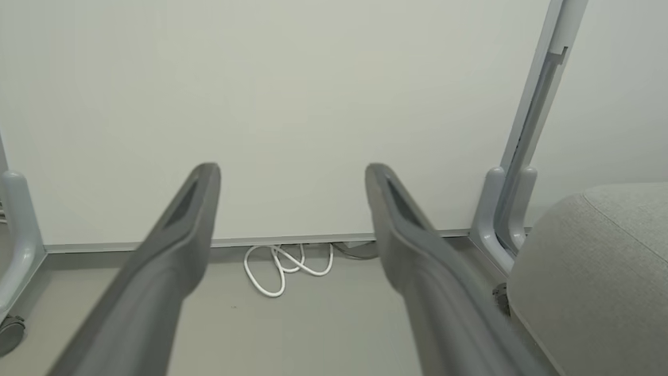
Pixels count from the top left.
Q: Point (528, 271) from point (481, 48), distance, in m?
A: About 0.397 m, straight-line.
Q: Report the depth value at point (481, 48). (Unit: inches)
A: About 28.0 in from the camera.
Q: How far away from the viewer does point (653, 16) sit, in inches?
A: Close to 29.1 in.
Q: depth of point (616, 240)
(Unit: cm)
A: It's 51.8 cm away.
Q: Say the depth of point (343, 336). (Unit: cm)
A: 74.2 cm.
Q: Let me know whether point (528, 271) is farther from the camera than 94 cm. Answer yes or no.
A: No
